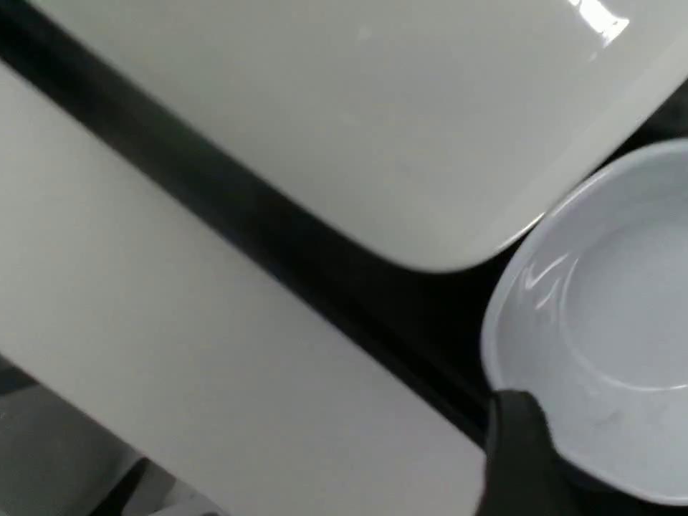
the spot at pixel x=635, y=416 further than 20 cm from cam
Yes
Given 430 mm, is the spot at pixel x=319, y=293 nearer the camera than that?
Yes
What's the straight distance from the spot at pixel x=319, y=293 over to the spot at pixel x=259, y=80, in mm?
Approx. 83 mm
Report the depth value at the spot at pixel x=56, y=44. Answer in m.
Approx. 0.241 m
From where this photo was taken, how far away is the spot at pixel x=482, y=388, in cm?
Approx. 26.5 cm
